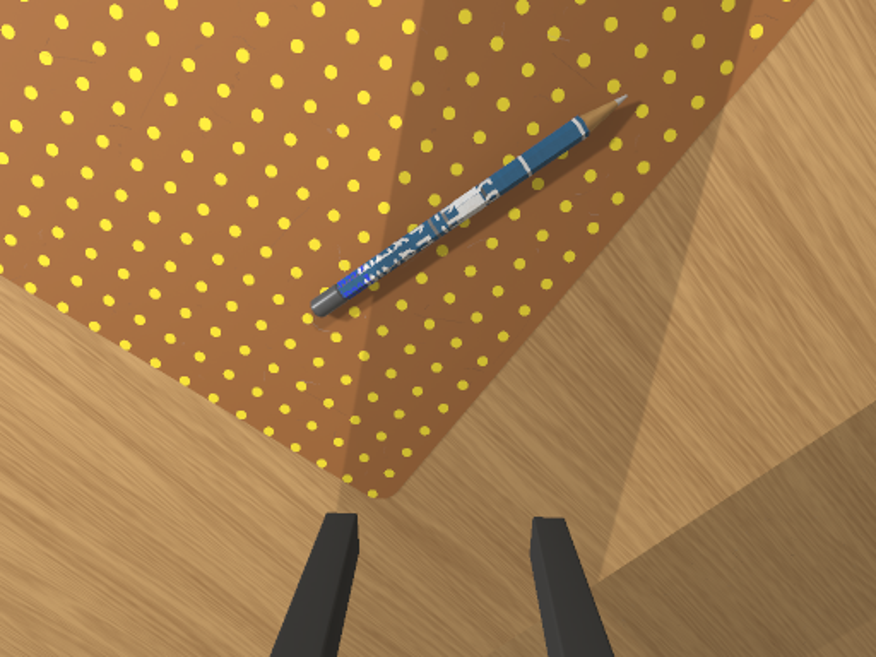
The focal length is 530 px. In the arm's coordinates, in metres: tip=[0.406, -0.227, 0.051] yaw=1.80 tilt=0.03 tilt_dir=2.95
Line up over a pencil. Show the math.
Pencil: pixel (462, 207)
Where the gripper would land: (443, 325)
Gap right in the image ≈ 0.006 m
Gap up in the image ≈ 0.050 m
Image right, in the arm's axes = (cos(yaw), sin(yaw)) = (cos(1.80), sin(1.80)) = (-0.227, 0.974)
Image up, in the arm's axes = (-sin(yaw), cos(yaw)) = (-0.974, -0.227)
Move = gap right * image right + gap up * image up = 0.006 * (-0.227, 0.974) + 0.050 * (-0.974, -0.227) = (-0.050, -0.006) m
New position = tip + move = (0.406, -0.227) + (-0.050, -0.006) = (0.356, -0.233) m
Distance to move = sqrt((-0.050)^2 + (-0.006)^2) = 0.050 m
Lined up before moving (within 0.02 m)? 0.050 >= 0.02, so no
